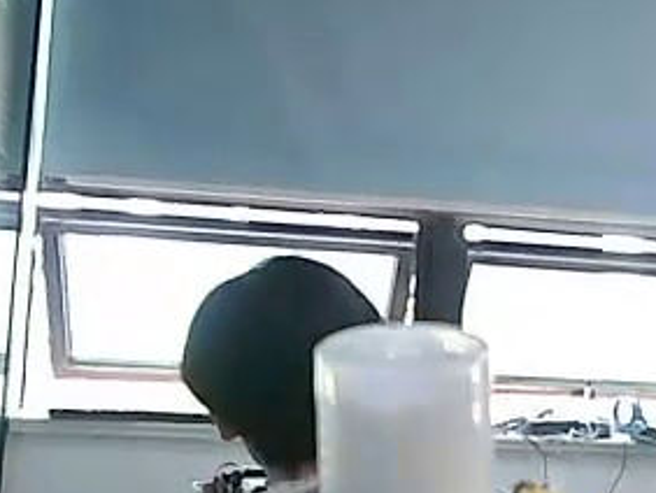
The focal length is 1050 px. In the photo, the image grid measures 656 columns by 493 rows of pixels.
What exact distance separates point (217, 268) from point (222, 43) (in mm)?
513

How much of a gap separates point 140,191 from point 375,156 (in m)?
0.53

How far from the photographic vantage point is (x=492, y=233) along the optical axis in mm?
2549

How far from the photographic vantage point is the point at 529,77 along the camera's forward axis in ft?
8.09

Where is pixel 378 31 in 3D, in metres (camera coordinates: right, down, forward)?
(0.117, -0.495, 2.443)

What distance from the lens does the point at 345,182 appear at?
7.892ft

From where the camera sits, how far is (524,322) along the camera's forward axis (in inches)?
102.83

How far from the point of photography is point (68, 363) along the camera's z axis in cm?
245.9

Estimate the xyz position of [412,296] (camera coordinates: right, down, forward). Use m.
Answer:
(0.203, 0.120, 2.499)

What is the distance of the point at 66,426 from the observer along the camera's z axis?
7.738ft

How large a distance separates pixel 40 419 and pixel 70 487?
0.16m

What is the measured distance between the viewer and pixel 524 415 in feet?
8.48

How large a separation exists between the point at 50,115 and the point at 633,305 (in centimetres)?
146.8

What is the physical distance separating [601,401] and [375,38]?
3.479 feet

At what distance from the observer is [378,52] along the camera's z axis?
2.44 metres

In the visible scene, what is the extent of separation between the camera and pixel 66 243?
2473 mm

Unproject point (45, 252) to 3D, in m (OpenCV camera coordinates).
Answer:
(-0.627, 0.015, 2.432)

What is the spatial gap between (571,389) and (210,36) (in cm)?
122.0
